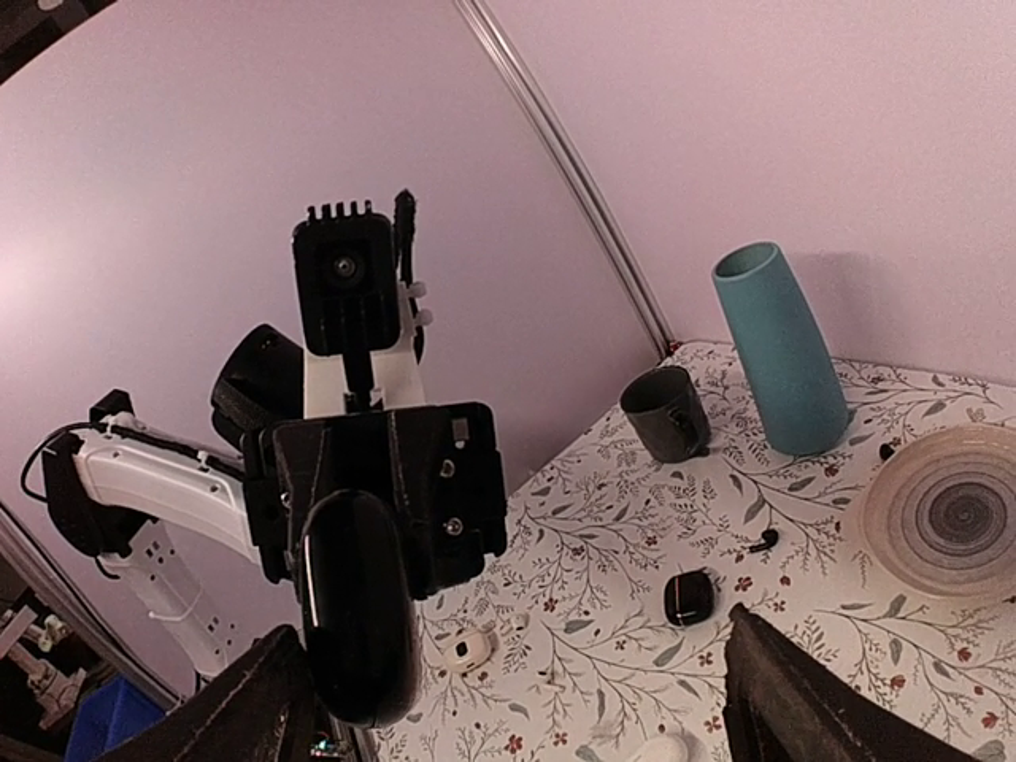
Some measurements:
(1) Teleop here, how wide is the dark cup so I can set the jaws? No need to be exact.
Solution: approximately 0.08m
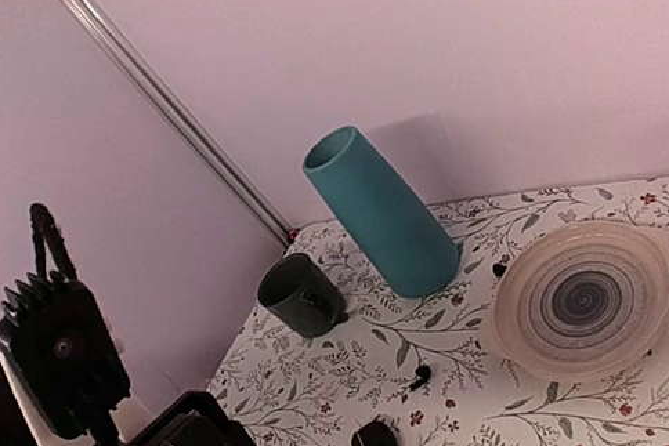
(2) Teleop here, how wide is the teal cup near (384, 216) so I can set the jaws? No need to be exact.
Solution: approximately 0.08m
